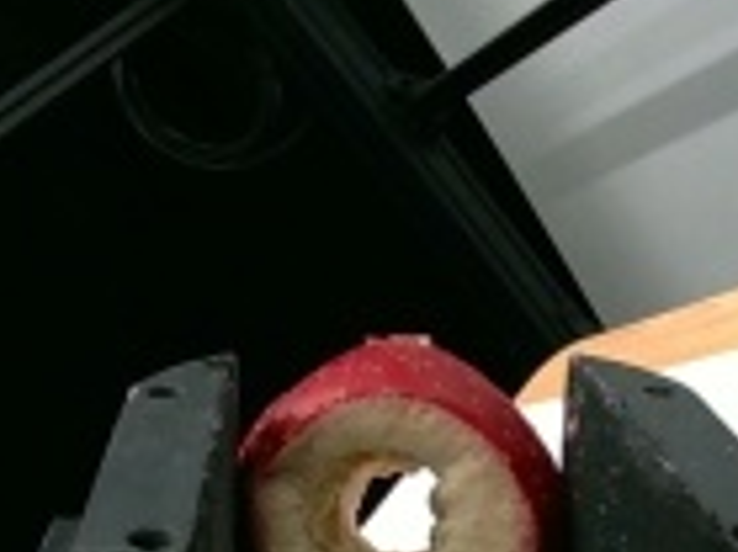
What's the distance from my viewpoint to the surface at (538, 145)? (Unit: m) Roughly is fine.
About 1.8 meters from the camera.

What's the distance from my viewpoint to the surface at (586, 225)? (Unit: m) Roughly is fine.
About 1.8 meters from the camera.

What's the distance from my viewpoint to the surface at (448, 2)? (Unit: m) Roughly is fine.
About 1.7 meters from the camera.

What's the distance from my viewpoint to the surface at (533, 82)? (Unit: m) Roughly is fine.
About 1.7 meters from the camera.

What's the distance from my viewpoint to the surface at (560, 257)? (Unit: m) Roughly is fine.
About 1.7 meters from the camera.

